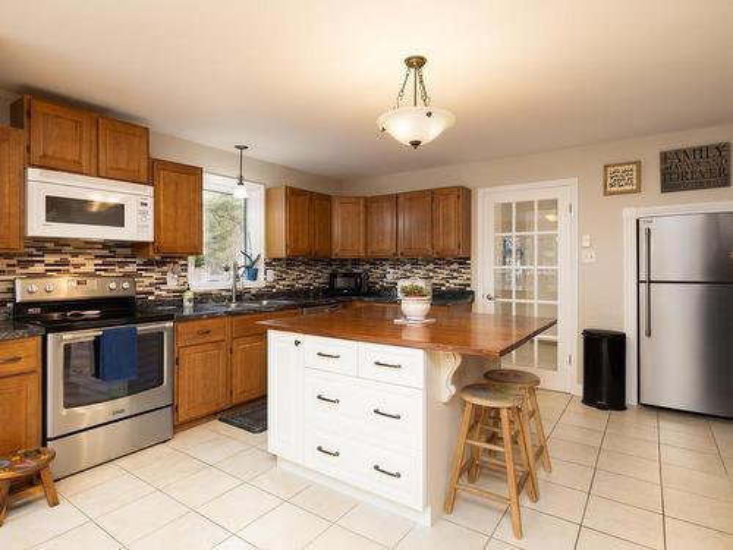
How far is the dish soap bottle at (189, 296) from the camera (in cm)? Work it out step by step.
Edges: (188, 286), (188, 309)
Physical span: about 20.5 cm
Apparent span = 309 - 286 = 23 px
Focal length: about 420 px
Distance = focal length * physical span / apparent span = 420 * 20.5 / 23 = 374.3 cm
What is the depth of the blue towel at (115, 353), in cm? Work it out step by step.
Edges: (117, 327), (117, 381)
Physical span: about 33.4 cm
Apparent span = 381 - 327 = 54 px
Distance = focal length * physical span / apparent span = 420 * 33.4 / 54 = 259.8 cm
